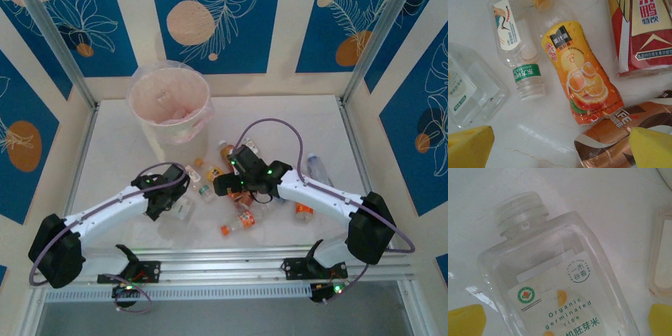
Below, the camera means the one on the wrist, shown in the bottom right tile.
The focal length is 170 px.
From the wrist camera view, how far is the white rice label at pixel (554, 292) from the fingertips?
Around 0.9 inches
